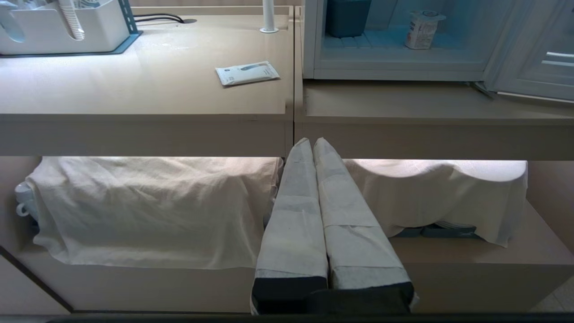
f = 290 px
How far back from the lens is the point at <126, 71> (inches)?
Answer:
26.0 in
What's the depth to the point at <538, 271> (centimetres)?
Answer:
86.6 cm
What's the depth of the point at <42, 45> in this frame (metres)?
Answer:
0.724 m
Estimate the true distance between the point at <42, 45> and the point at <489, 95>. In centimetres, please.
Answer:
101.8 cm
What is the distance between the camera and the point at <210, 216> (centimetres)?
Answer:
82.5 cm
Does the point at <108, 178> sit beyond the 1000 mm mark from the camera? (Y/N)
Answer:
N
